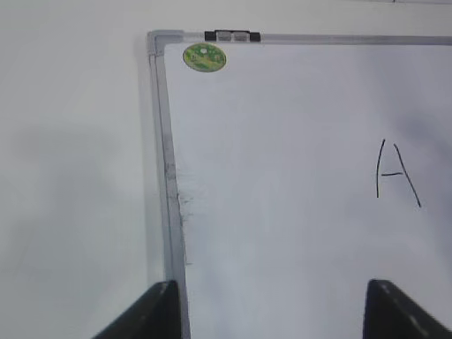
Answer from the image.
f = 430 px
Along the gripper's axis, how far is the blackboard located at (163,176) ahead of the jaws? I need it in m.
Looks like 0.33 m.

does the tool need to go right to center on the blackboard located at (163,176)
no

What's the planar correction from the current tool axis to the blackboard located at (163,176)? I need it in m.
It's 0.11 m left and 0.07 m down.

